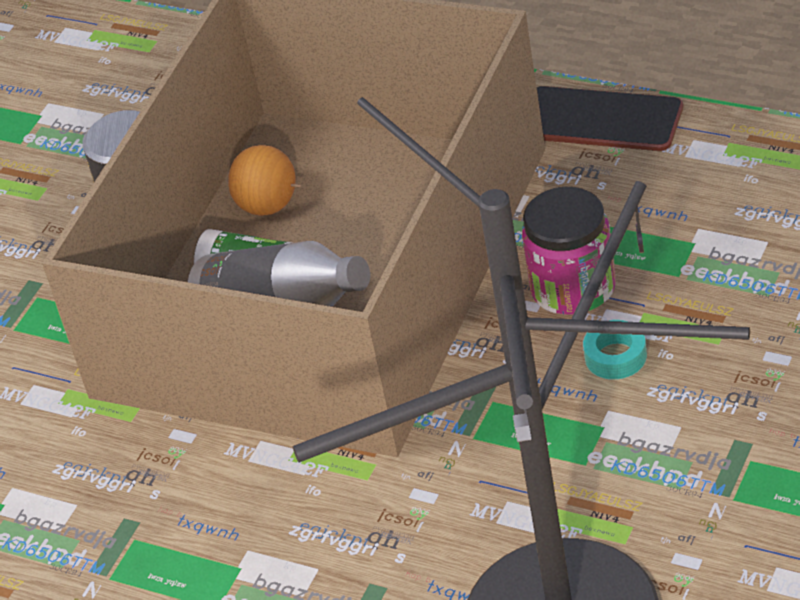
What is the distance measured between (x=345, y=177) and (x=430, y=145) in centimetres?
8.9

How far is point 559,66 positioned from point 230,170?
1.666m

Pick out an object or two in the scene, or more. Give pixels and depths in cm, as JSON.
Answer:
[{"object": "bottle", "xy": [284, 272], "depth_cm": 211.7}]

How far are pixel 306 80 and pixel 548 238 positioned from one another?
1.243ft

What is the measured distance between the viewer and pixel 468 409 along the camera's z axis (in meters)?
2.133

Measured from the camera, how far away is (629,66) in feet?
12.755

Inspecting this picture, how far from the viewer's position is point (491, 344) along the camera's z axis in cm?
218.4

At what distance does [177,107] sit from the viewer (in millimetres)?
2271

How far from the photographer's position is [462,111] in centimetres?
235.0

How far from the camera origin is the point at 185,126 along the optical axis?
2292 millimetres

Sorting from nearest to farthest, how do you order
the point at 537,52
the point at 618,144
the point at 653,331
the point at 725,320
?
the point at 653,331 < the point at 725,320 < the point at 618,144 < the point at 537,52

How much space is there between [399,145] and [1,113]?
1.408 feet

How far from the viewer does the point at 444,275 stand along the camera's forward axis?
2.144m

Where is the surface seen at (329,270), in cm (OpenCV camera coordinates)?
(-6.0, -2.5, 210.8)

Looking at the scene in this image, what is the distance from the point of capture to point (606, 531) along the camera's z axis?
2.015 meters

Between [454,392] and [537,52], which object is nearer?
[454,392]

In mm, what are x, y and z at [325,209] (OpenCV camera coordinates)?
(-71, -86, 2338)

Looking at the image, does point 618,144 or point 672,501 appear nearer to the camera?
point 672,501
